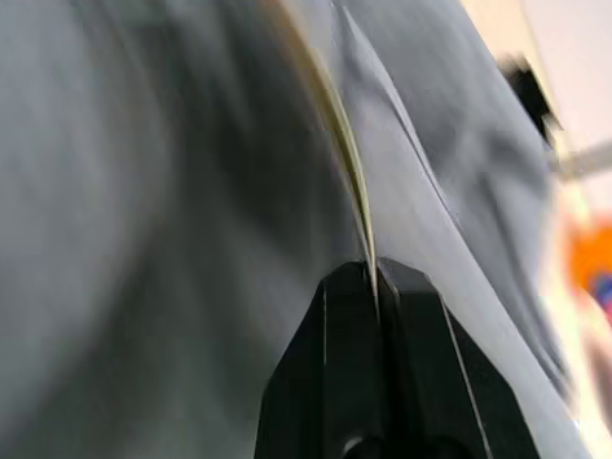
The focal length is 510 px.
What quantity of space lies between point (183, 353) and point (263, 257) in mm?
29

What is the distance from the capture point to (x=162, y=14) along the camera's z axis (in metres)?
0.11

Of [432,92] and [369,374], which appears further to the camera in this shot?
[432,92]

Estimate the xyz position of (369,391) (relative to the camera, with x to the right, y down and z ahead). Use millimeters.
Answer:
(8, 20, 63)

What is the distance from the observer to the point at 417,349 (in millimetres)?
66

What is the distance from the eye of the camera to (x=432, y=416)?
0.06 m

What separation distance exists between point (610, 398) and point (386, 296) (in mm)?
469

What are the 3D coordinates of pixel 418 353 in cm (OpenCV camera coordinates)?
(1.5, 1.6, 6.6)

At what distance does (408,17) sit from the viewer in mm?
178

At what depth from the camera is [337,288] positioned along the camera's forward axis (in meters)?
0.08

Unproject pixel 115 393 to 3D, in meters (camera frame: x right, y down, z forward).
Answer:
(-0.030, 0.026, 0.081)

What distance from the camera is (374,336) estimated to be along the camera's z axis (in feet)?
0.23

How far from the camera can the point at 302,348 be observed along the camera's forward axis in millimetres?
70

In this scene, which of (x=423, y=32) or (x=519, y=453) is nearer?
(x=519, y=453)

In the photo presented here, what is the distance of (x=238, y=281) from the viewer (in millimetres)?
105

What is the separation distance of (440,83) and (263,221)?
0.349 feet

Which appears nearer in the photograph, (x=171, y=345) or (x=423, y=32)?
(x=171, y=345)

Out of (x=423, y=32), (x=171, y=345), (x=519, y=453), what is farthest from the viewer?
(x=423, y=32)

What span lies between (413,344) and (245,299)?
0.149 ft

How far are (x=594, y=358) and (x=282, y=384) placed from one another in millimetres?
465

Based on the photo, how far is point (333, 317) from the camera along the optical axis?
7.4 cm

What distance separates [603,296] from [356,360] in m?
0.48

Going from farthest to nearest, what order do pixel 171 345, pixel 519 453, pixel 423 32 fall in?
pixel 423 32, pixel 171 345, pixel 519 453
